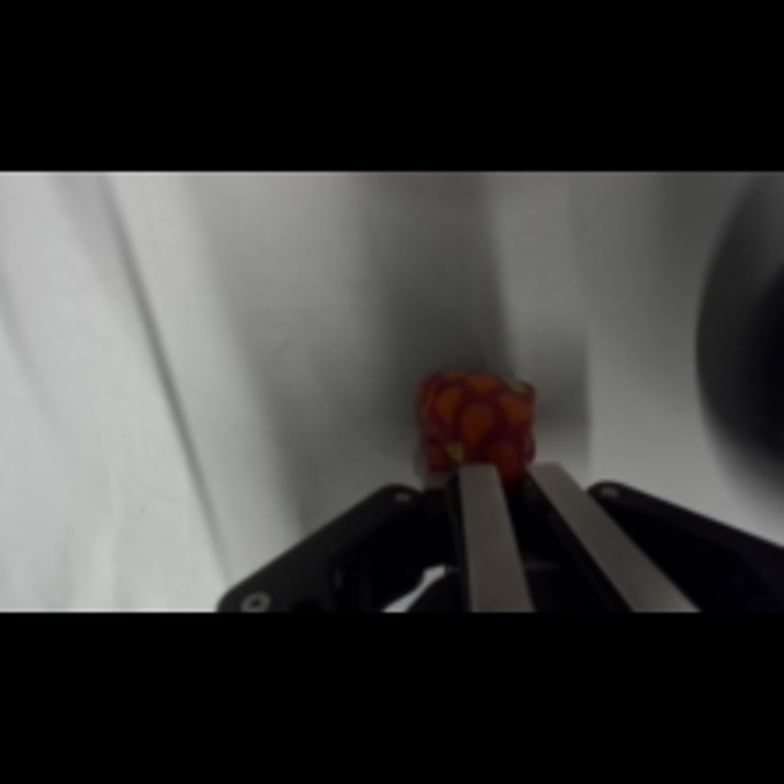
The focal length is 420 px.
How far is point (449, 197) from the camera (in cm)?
16.1
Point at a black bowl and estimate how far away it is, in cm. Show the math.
Position in the image: (754, 334)
Edges: (740, 201), (740, 449)
Apparent size = 449 - 201 = 248 px
Actual size ≈ 10.4 cm
Depth = focal length × actual size / apparent size = 420 × 10.4 / 248 = 17.6 cm
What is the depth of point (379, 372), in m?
0.177
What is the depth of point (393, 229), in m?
0.163
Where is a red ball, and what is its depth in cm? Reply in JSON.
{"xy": [474, 418], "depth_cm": 13.4}
